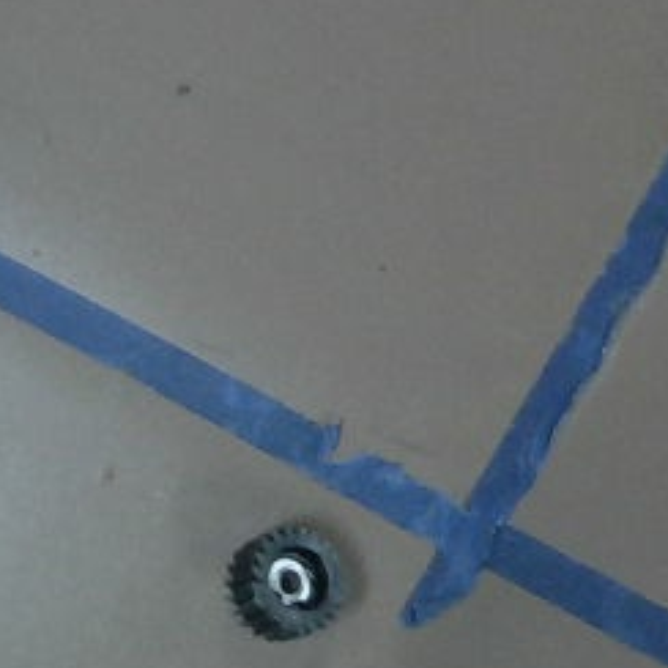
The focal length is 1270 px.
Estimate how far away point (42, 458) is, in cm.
26.1
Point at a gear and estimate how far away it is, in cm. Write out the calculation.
Position in the image: (288, 592)
Opposite edges: (237, 606), (337, 561)
Size in pixels = √((337 - 237)² + (606 - 561)²) = 110 px
Real size ≈ 2.2 cm
Distance from the camera = focal length × real size / size in pixels = 1270 × 2.2 / 110 = 25.4 cm
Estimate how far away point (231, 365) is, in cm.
25.5
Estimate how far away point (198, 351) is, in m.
0.255
